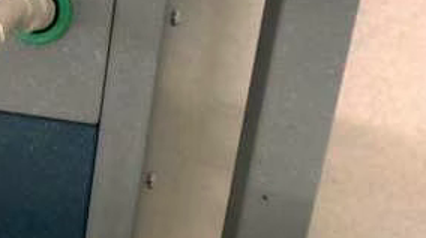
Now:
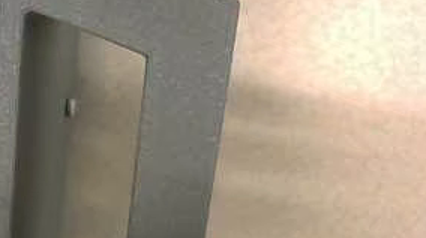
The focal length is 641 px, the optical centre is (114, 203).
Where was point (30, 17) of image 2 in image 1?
out of view
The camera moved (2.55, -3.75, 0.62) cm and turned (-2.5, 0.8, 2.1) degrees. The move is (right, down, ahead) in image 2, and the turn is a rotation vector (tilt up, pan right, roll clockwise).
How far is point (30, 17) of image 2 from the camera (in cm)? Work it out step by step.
Match in image 1: out of view, so can't triangulate
Depth by eye ≈ 11.3 cm
